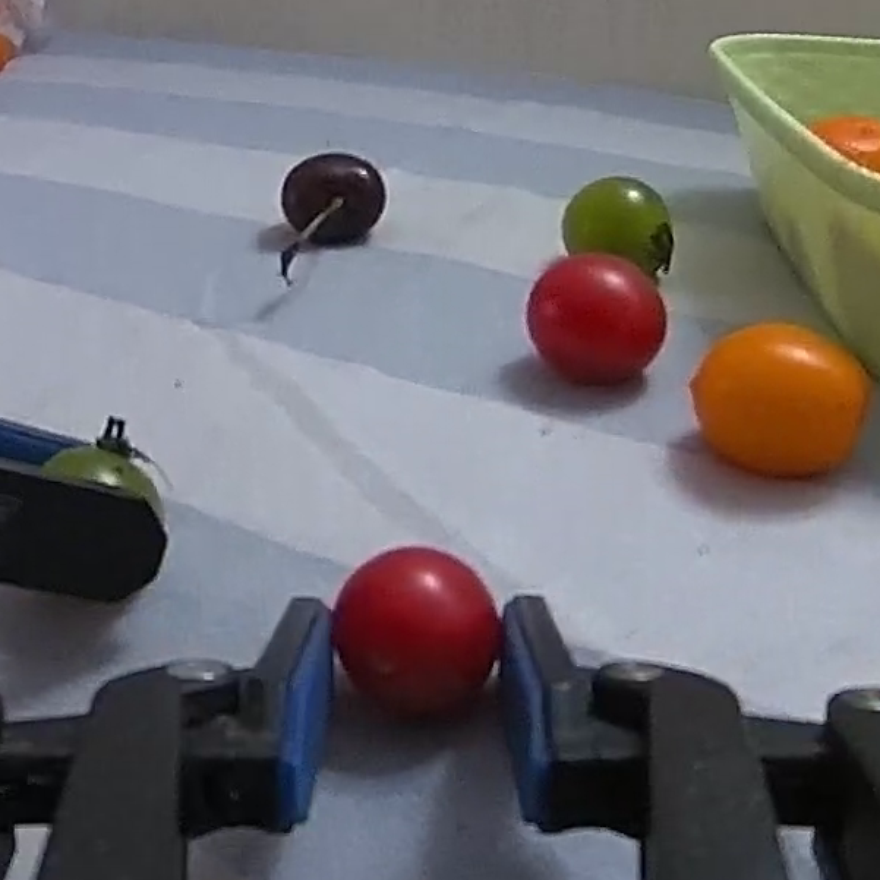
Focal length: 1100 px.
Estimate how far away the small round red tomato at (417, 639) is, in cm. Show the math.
Physical size ≈ 2.4 cm
Opposite edges: (417, 546), (417, 721)
Apparent size = 721 - 546 = 175 px
Depth = focal length × physical size / apparent size = 1100 × 2.4 / 175 = 15.1 cm
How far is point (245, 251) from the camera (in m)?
0.314
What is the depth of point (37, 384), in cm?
25.2
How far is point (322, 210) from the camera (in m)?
0.304
